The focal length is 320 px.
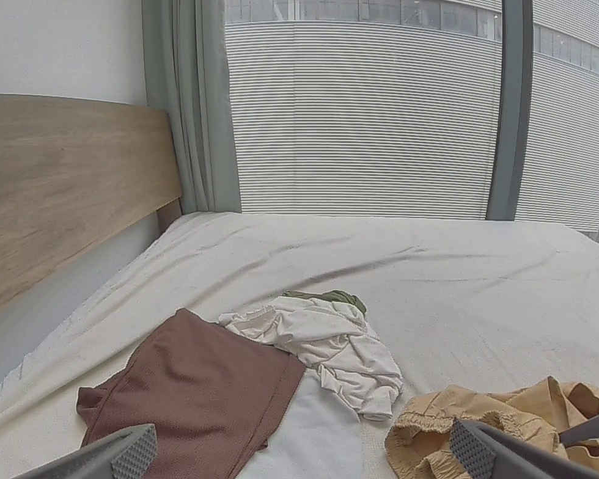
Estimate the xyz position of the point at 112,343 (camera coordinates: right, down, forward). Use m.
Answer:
(-0.347, 0.187, 0.511)

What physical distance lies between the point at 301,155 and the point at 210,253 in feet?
2.450

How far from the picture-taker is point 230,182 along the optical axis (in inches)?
55.06

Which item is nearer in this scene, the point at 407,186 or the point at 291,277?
the point at 291,277

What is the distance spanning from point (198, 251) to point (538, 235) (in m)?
1.381

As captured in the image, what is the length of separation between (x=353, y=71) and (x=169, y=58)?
0.808m

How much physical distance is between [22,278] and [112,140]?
529 millimetres

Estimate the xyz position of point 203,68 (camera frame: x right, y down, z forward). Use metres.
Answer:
(-0.384, -0.700, 1.186)

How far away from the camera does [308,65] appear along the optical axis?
1369 mm

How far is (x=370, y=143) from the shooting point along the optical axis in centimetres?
147.0

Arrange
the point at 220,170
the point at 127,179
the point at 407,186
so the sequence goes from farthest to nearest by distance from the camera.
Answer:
1. the point at 407,186
2. the point at 220,170
3. the point at 127,179

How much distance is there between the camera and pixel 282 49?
1.347 meters

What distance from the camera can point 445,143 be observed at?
1469mm

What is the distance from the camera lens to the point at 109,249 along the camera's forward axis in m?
0.890

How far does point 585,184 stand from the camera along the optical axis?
4.550 feet

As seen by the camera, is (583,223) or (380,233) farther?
(583,223)

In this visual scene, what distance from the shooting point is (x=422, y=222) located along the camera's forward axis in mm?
1337

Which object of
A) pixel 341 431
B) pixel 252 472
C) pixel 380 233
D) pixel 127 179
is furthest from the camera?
pixel 380 233

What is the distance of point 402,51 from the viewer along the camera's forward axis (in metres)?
1.346

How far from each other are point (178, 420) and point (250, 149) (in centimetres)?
131.8

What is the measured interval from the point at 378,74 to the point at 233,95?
2.224ft

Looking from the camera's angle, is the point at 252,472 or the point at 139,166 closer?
the point at 252,472

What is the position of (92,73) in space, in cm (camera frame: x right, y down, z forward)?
(-64.4, -53.5, 83.3)
